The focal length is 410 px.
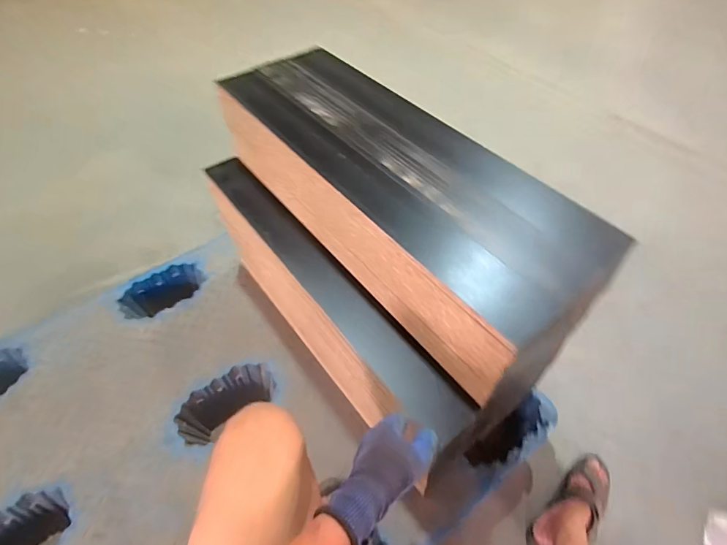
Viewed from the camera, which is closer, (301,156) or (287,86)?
(301,156)

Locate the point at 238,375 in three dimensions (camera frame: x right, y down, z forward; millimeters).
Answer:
(-312, 257, 1024)

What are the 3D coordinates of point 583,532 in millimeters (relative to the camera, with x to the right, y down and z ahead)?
(435, 516, 814)

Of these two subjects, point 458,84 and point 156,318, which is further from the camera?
point 458,84

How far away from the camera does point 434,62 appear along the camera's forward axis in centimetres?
244.6

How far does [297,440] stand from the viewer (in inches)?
18.63

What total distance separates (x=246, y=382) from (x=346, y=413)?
0.277 m

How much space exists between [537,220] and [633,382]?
2.328 feet

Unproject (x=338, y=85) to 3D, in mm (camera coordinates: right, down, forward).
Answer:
(-50, -385, 844)

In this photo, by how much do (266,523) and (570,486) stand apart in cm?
78.0

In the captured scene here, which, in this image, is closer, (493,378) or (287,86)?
(493,378)

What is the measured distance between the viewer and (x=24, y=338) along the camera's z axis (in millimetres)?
997

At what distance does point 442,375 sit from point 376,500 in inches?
11.20

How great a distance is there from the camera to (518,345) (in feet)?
2.144

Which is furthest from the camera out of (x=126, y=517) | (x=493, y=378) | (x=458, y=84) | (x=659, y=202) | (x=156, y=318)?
(x=458, y=84)

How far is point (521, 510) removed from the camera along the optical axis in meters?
0.952

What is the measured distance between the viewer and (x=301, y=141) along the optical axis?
709 millimetres

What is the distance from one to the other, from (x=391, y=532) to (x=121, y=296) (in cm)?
90.6

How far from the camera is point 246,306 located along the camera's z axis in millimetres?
1108

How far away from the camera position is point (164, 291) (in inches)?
46.73

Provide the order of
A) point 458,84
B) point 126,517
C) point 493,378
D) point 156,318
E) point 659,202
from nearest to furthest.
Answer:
point 493,378 → point 126,517 → point 156,318 → point 659,202 → point 458,84

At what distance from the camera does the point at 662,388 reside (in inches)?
40.70

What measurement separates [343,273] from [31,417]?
0.777m
